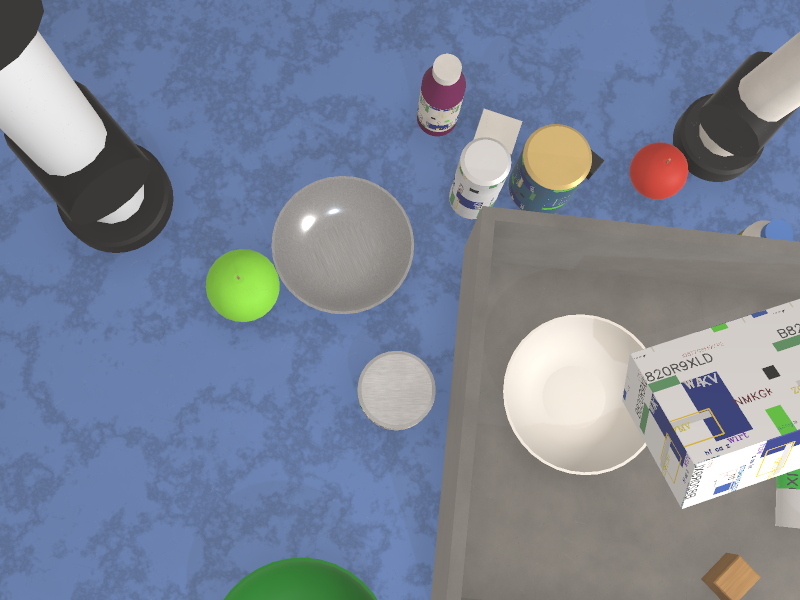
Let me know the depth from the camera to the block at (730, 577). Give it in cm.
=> 101.3 centimetres.
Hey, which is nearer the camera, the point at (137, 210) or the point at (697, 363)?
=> The point at (697, 363).
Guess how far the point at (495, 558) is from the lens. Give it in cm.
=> 104.6 centimetres.
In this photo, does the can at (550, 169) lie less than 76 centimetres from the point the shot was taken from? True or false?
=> False.
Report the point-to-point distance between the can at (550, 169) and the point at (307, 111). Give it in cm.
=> 30.4 centimetres.
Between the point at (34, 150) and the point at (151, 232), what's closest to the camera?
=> The point at (34, 150).
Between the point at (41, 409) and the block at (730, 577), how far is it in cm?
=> 76.2 centimetres.
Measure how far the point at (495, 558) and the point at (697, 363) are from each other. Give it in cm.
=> 31.2 centimetres.
